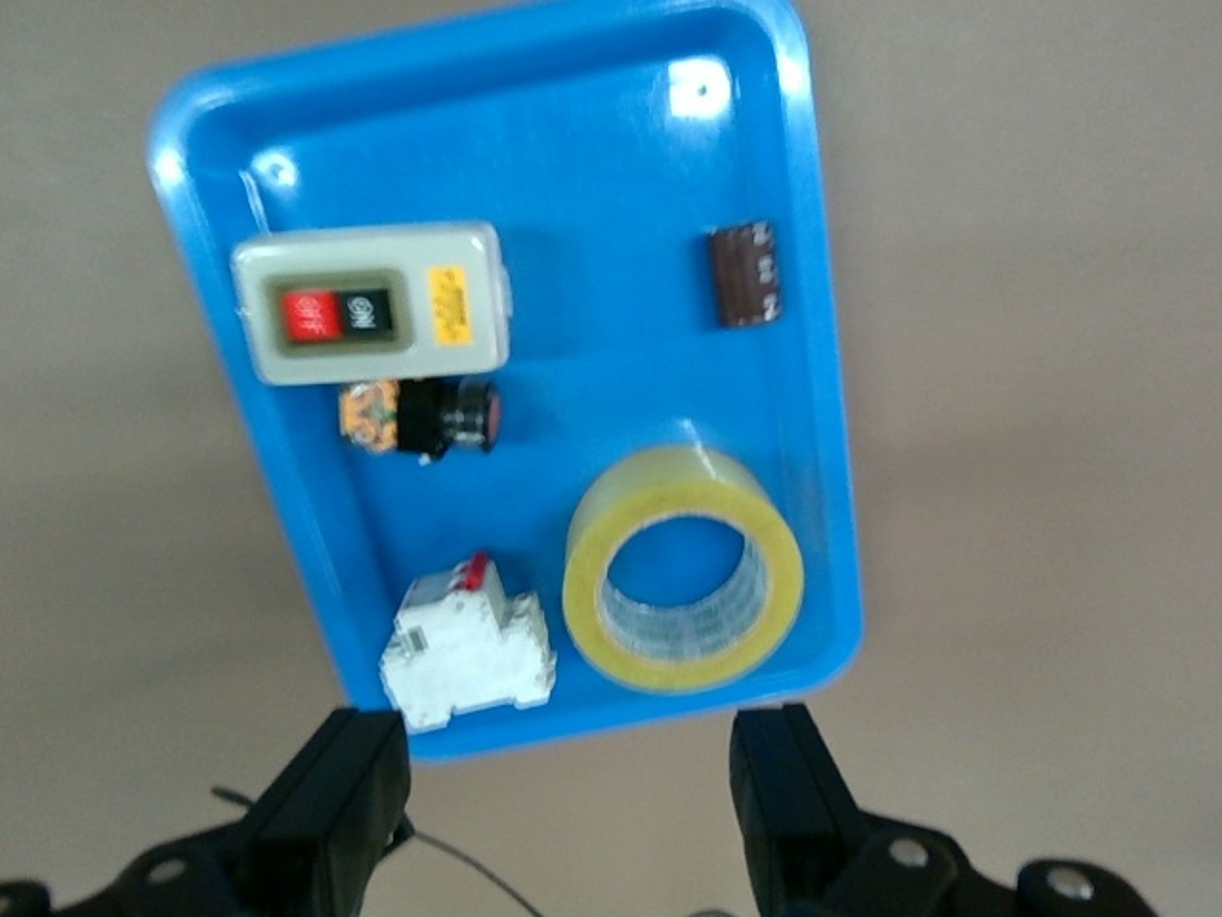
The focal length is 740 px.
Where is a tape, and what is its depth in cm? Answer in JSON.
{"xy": [684, 648], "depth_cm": 36.7}
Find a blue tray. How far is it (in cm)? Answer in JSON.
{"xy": [558, 123], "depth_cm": 31.6}
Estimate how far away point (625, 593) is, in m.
0.398
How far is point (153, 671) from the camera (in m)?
0.397
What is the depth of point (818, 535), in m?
0.368
